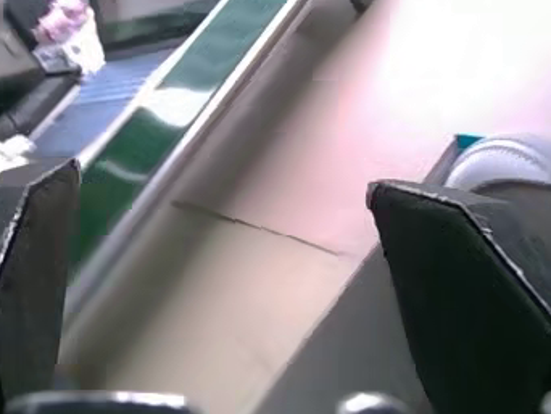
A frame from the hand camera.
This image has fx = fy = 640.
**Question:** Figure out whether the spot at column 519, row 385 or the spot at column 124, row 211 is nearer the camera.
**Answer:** spot at column 519, row 385

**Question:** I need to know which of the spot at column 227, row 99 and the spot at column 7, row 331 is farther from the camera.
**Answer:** spot at column 227, row 99

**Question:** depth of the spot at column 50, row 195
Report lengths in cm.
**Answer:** 8

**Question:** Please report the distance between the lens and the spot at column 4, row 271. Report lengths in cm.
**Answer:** 6

